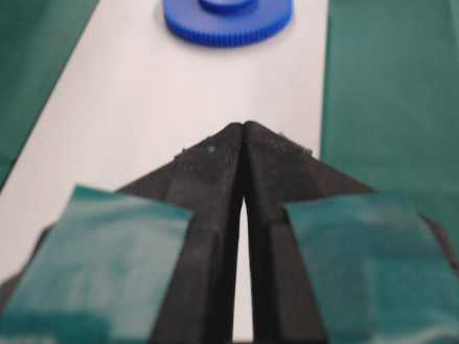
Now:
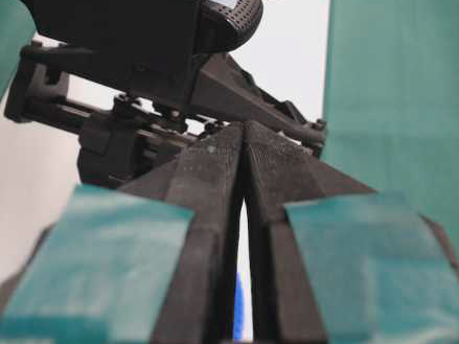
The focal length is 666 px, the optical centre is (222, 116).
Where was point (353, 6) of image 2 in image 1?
[347, 72]
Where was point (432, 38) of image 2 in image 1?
[421, 101]
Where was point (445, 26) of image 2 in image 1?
[433, 90]
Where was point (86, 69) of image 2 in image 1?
moved
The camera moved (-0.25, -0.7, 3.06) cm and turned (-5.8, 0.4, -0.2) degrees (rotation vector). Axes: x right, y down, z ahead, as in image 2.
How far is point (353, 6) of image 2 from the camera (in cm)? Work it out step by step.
Match in image 1: (347, 72)
Lens distortion: small
Corrected for the turn = (347, 72) rotated by (5.8, -0.4, 0.2) degrees = (344, 4)
Parallax in x = 344 - 353 = -9 px, too small to triangulate
Estimated depth ≈ 54.0 cm
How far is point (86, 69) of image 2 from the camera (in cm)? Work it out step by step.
Match in image 1: it moved, so can't triangulate
Estimated depth ≈ 29.2 cm
